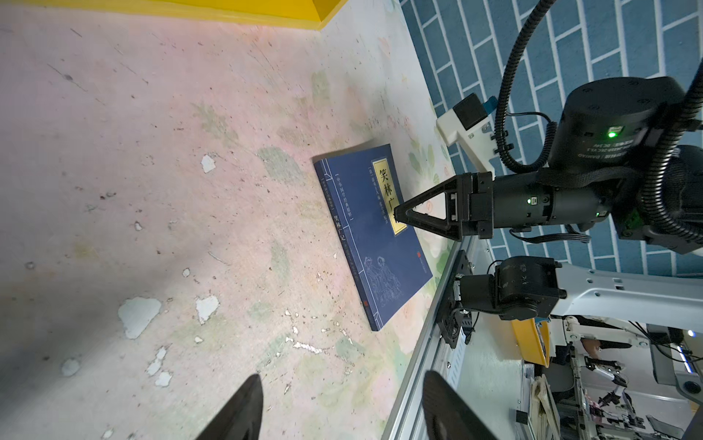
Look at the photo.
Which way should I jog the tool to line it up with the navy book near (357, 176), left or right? Right.
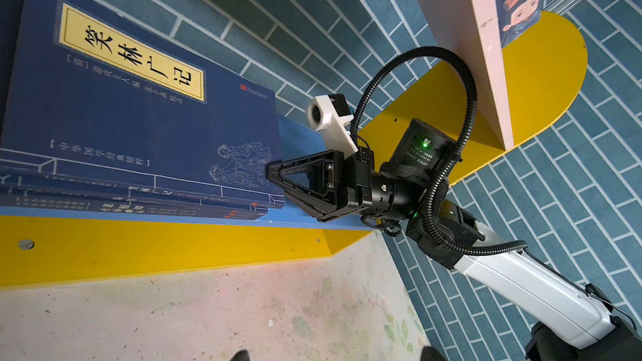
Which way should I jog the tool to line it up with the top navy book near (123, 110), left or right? Left.
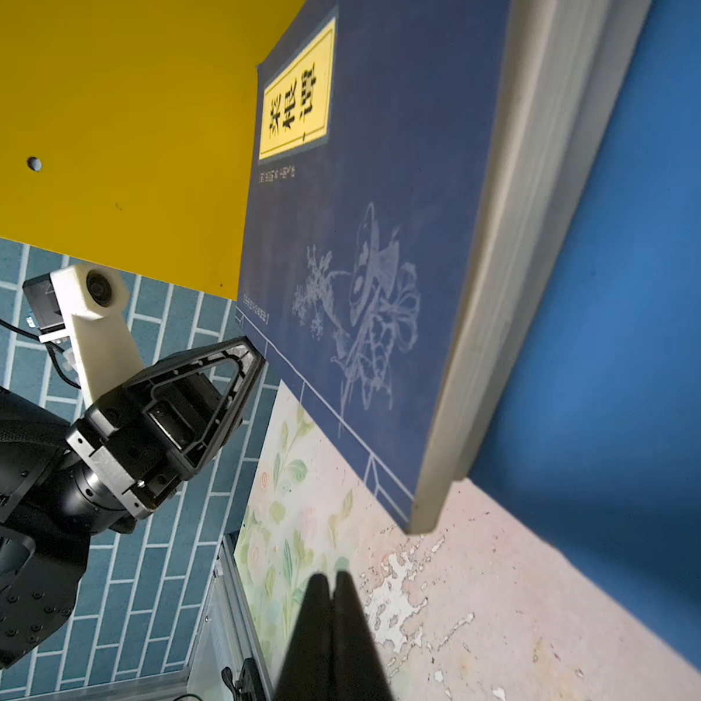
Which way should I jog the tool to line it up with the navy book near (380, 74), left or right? Right.
